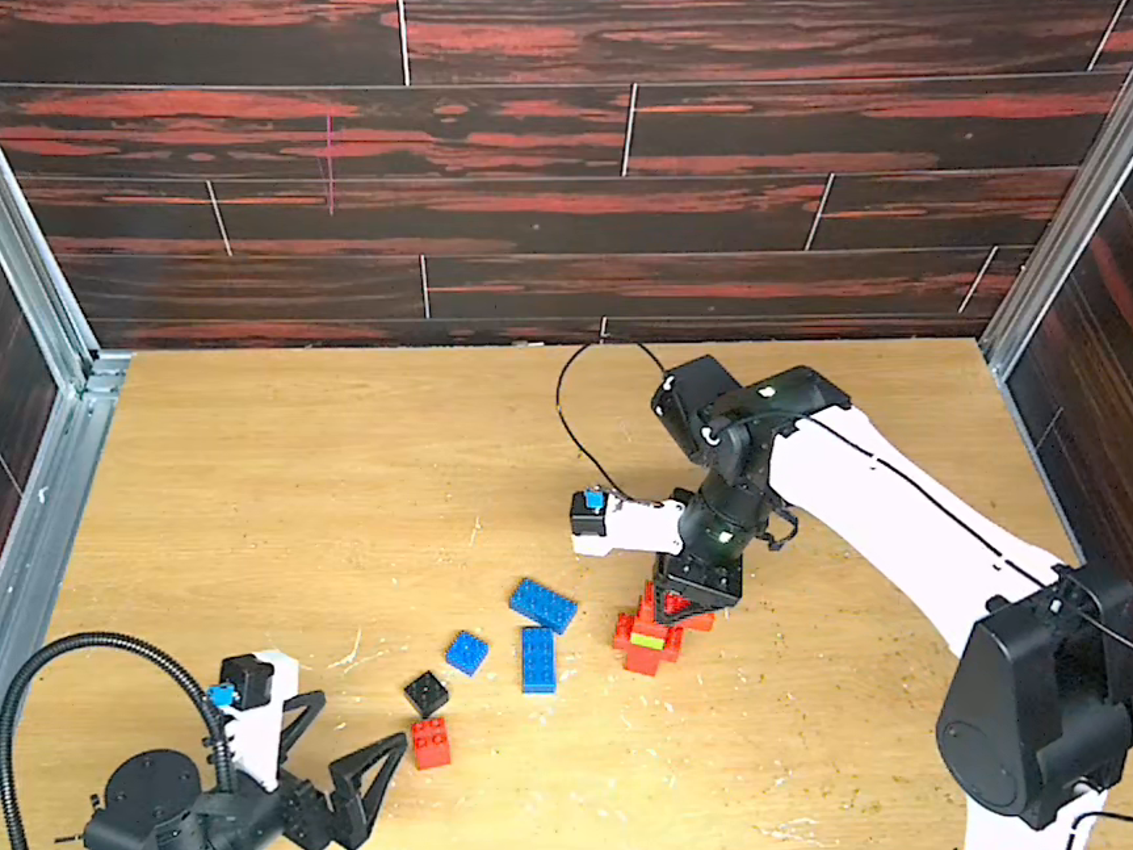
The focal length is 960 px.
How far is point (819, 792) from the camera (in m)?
0.881
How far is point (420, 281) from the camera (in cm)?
116.9
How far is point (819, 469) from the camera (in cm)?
60.9
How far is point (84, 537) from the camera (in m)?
1.076
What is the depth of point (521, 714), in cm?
93.7
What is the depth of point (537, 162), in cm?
102.8
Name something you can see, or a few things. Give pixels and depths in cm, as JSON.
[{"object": "small blue square brick", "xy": [464, 652], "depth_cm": 95.4}, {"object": "black square brick", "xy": [427, 693], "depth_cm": 92.4}, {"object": "red tall square brick", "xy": [432, 740], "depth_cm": 87.8}]
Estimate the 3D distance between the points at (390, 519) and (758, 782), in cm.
47.0
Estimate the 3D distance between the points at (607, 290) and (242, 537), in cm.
52.3
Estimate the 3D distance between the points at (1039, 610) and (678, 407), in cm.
30.1
